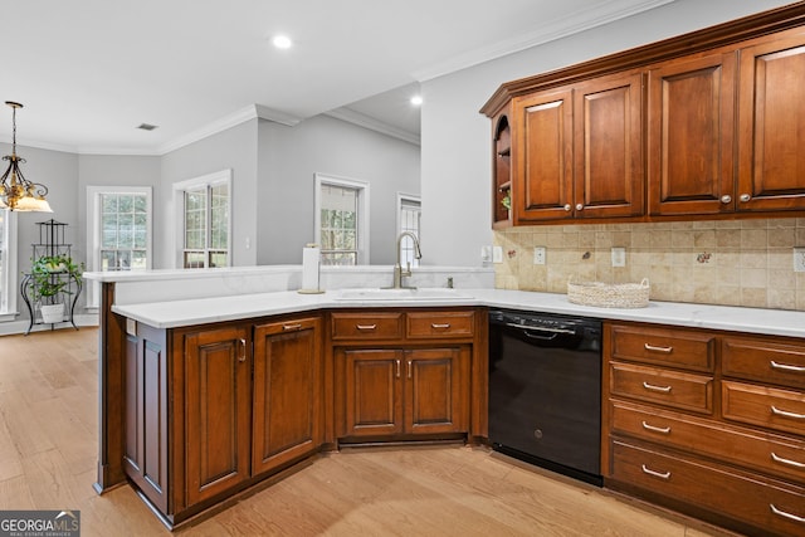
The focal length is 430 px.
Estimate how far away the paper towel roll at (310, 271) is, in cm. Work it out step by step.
Edges: (310, 244), (310, 293)
True size ~ 33.1 cm
Size in pixels = 293 - 244 = 49 px
Distance = focal length * true size / size in pixels = 430 * 33.1 / 49 = 290.5 cm
